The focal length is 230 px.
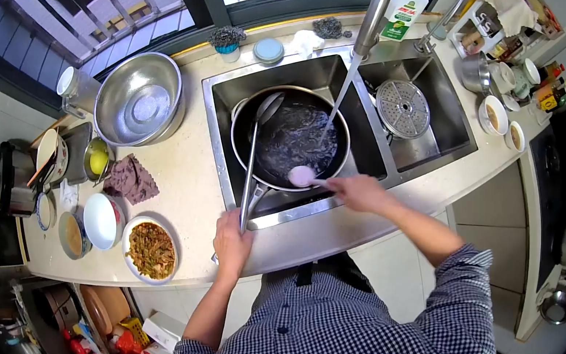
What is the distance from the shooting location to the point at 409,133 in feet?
1.997

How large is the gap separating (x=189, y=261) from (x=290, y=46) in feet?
2.012

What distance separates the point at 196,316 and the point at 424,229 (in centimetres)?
42.3

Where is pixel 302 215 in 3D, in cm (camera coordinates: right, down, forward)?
(4.3, 8.8, 50.6)

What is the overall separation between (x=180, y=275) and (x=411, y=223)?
509 millimetres

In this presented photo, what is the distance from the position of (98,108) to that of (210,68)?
326mm

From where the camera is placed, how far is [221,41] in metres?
0.448

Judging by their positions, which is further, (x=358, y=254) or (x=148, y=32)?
(x=358, y=254)

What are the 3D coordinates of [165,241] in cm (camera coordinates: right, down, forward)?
(-28.1, 16.1, 47.5)

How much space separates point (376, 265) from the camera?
1.239 meters

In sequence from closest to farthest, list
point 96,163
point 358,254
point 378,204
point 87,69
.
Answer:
point 378,204 < point 96,163 < point 87,69 < point 358,254

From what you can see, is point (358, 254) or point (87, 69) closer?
point (87, 69)

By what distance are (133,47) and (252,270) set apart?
2.571ft

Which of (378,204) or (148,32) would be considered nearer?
(378,204)

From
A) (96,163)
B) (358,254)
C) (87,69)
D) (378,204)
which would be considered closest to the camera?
(378,204)

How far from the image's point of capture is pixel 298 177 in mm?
558

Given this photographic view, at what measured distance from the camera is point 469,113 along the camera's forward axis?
1.659 ft

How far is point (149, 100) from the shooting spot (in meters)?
0.484

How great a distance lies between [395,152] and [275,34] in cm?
55.4

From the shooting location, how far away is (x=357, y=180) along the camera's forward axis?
1.274 feet

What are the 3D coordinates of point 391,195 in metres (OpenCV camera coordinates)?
(0.184, 0.034, 0.350)

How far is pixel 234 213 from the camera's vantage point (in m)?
0.451

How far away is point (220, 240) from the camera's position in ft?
1.357
